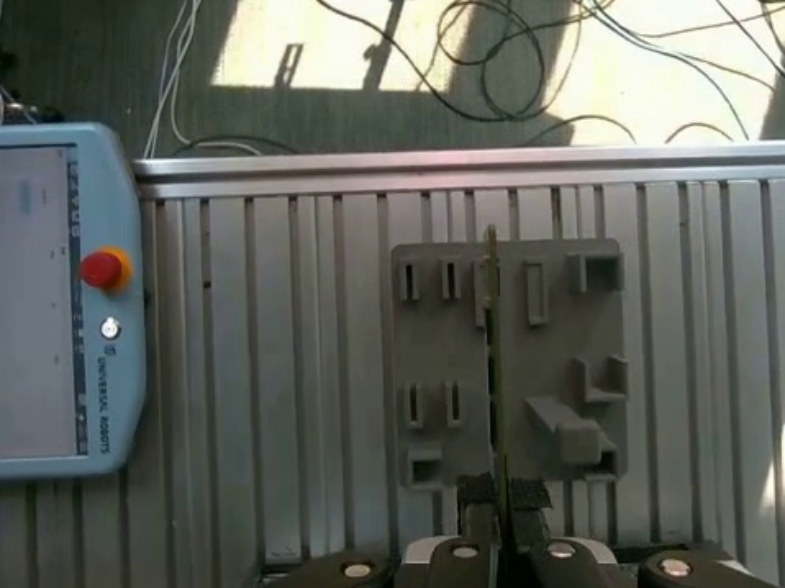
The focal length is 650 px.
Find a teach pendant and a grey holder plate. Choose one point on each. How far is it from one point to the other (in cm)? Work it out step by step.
Teach pendant: pixel (20, 300), depth ~ 54.0 cm
Grey holder plate: pixel (549, 346), depth ~ 58.6 cm
Offset in the image plane ~ 45.2 cm
Depth offset = 58.6 - 54.0 = 4.6 cm
Straight-line distance = sqrt(offset in the image plane**2 + depth offset**2) = sqrt(45.2**2 + 4.6**2) = 45.4 cm
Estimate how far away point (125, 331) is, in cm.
53.8
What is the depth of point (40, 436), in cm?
53.8
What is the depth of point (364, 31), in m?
1.443
